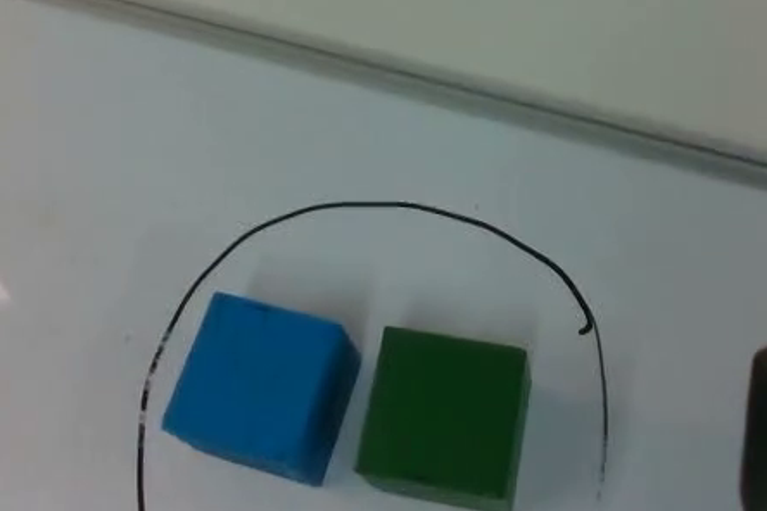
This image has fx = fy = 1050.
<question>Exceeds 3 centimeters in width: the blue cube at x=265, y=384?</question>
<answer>yes</answer>
